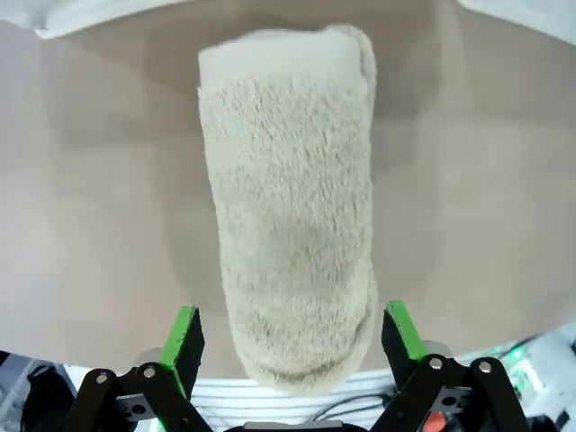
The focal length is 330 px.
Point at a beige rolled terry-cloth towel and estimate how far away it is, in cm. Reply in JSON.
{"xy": [290, 262], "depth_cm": 15.2}
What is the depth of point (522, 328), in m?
0.282
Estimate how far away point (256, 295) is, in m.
0.165
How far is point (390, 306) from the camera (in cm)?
12.7
